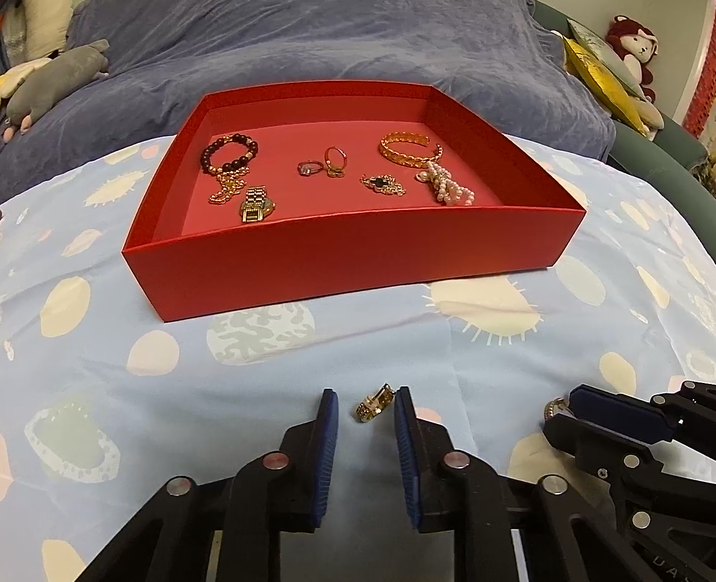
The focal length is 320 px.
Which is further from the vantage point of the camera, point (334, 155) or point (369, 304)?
point (334, 155)

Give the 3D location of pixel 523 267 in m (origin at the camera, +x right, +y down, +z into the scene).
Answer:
(0.102, -0.017, 0.182)

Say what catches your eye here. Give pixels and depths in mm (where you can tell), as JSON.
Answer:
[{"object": "gold bangle", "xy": [410, 148]}, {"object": "small gold earring", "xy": [373, 403], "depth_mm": 123}, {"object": "dark bead bracelet", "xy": [228, 151]}, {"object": "gold watch", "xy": [256, 204], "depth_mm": 190}, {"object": "red tray", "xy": [356, 260], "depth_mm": 145}, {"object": "purple blanket", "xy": [314, 37]}]

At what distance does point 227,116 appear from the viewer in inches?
10.75

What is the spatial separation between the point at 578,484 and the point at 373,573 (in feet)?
0.325

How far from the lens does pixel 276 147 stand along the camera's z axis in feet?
0.871

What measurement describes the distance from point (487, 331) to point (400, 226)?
0.224 feet

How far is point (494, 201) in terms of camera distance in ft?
0.771

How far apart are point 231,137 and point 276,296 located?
0.696 feet

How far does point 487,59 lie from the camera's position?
0.822 metres

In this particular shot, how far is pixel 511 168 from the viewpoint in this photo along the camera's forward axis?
214mm

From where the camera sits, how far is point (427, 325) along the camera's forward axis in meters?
0.152

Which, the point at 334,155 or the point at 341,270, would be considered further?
the point at 334,155

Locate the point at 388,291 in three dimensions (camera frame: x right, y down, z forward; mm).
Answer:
(16, 0, 166)

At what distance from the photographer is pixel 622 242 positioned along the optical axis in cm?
24.2

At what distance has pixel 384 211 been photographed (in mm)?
127

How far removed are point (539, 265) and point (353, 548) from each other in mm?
188
